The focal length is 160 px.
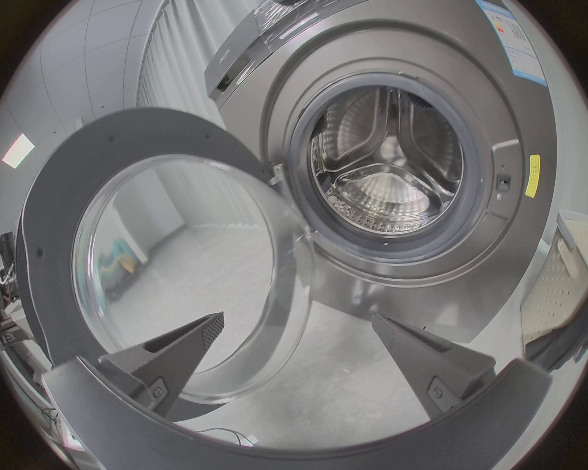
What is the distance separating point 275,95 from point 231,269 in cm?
105.5

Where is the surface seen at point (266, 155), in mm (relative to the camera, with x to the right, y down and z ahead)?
(-60, -171, 318)

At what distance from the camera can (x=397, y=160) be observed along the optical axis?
1.312 feet

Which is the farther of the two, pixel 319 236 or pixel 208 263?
pixel 208 263

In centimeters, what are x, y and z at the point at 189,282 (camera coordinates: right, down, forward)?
(-84.0, 38.6, 110.9)

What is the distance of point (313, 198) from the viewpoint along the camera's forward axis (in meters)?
0.35

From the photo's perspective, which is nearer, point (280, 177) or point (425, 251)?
point (425, 251)

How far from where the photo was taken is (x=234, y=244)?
54.87 inches

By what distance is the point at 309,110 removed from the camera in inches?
8.08

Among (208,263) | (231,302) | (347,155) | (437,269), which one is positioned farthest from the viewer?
(208,263)

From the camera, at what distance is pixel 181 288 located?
107.9 centimetres

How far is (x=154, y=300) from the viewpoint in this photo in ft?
3.45

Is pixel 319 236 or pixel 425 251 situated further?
pixel 319 236

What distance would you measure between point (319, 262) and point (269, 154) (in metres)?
0.29

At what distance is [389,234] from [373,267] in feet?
0.26

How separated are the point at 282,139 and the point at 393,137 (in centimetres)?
32.9

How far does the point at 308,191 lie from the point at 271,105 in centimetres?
18.6

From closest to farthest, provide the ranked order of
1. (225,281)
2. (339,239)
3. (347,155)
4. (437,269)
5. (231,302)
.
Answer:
1. (437,269)
2. (339,239)
3. (347,155)
4. (231,302)
5. (225,281)

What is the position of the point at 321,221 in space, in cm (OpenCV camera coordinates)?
(6.0, -2.8, 34.8)

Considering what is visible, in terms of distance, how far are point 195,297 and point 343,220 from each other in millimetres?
1061

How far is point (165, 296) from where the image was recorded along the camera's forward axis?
3.435ft

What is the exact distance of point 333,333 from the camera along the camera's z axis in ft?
1.58

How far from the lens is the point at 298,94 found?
0.659ft
